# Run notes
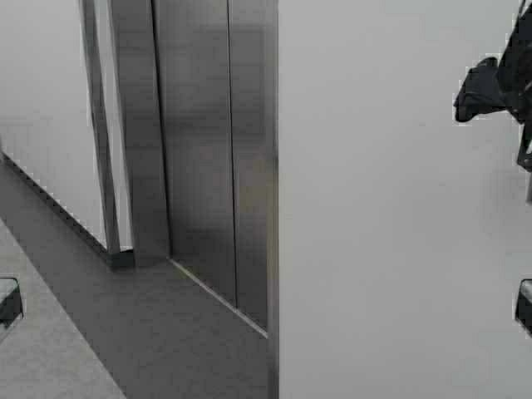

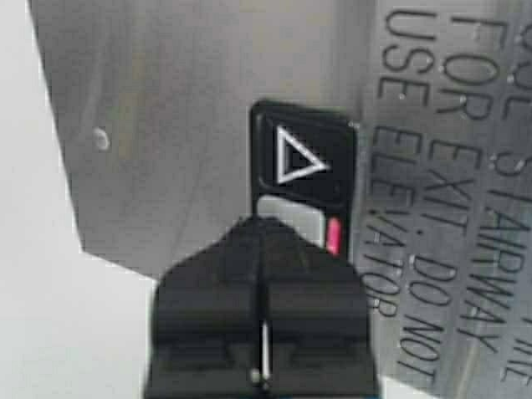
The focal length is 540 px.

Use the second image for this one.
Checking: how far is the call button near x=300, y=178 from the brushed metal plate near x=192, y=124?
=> 4 cm
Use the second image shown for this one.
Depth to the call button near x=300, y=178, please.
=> 17 cm
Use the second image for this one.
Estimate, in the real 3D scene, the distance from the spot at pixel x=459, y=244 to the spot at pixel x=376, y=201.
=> 3 cm
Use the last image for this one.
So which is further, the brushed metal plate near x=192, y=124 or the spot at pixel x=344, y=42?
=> the brushed metal plate near x=192, y=124
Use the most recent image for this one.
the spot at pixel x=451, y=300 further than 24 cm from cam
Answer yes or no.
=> no
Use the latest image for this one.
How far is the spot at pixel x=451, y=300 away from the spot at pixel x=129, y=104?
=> 13 cm
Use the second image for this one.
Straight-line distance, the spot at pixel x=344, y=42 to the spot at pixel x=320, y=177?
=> 4 cm
